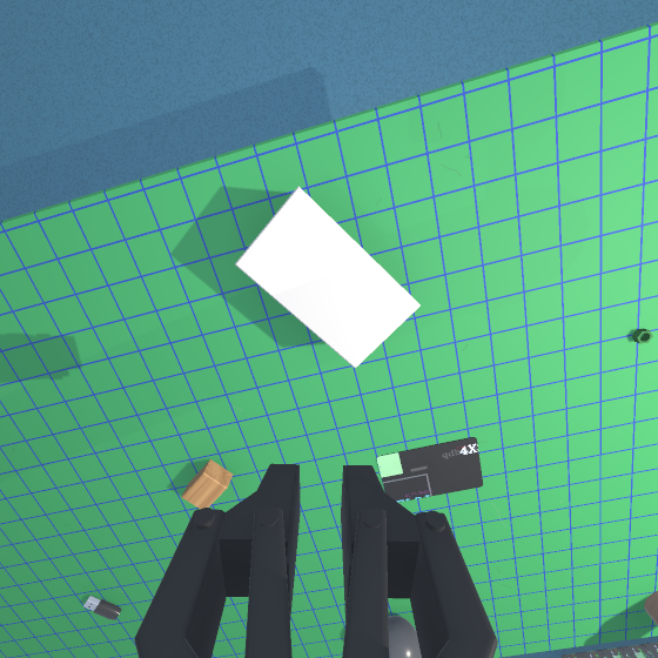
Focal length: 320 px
The vector from the nut at 644,337 to the ball at 402,638 has a length of 34.2 cm.
The camera sees the spot at pixel 230,100 at a depth of 88.6 cm.
The block at 207,485 lies at roughly 26.7 cm from the camera.
The USB stick at 102,608 is more remote from the camera than the card at 431,470 by 5.3 cm.
The ball at 402,638 is at a depth of 30.7 cm.
The camera depth at the box at 327,280 is 18.1 cm.
Between the spot at pixel 102,107 and the spot at pixel 52,360, the one lying at greater depth is the spot at pixel 102,107.
